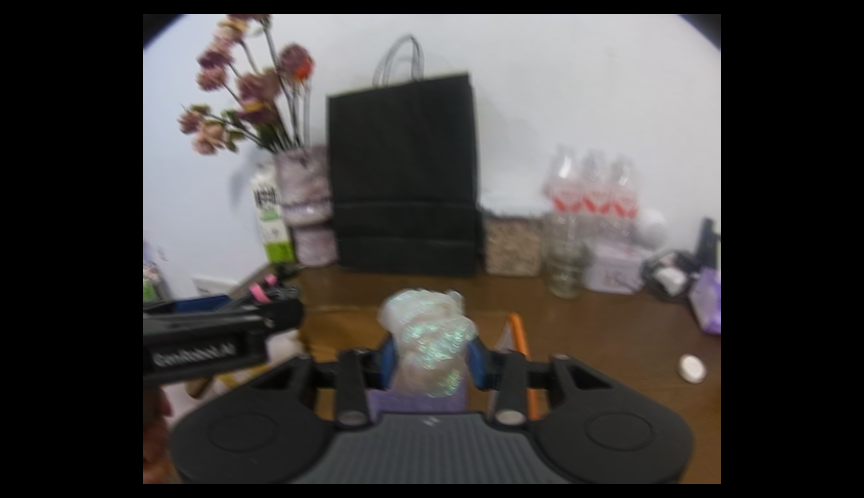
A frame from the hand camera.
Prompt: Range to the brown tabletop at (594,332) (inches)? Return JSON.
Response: {"estimate_in": 11.8}

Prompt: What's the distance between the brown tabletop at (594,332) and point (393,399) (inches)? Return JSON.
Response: {"estimate_in": 10.3}

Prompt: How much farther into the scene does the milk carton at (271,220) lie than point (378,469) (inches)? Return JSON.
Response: {"estimate_in": 18.4}

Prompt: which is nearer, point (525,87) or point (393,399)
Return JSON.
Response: {"estimate": "point (393,399)"}

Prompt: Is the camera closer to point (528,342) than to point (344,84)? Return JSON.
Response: {"estimate": true}

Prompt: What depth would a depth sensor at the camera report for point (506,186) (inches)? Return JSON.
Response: {"estimate_in": 18.6}

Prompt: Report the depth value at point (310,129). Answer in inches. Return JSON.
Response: {"estimate_in": 19.0}

